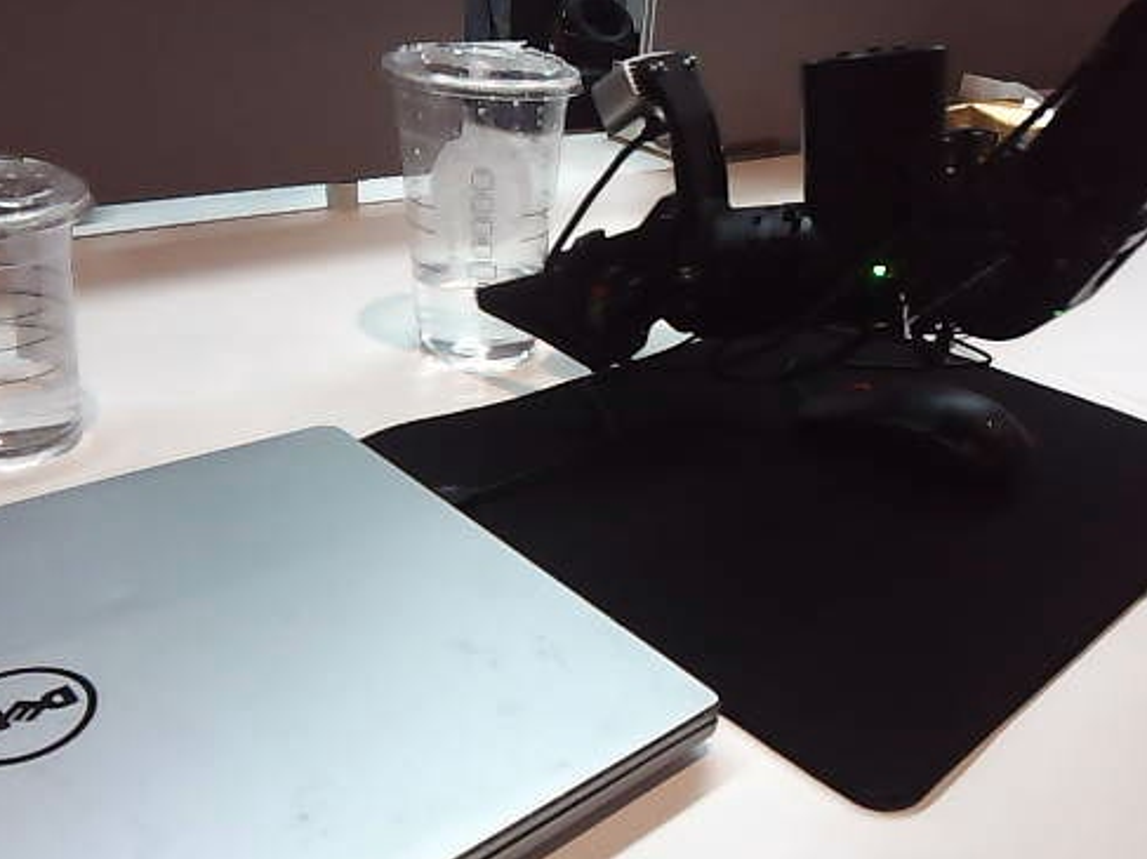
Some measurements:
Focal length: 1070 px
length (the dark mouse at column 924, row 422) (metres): 0.11
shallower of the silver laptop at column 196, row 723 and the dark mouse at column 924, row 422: silver laptop
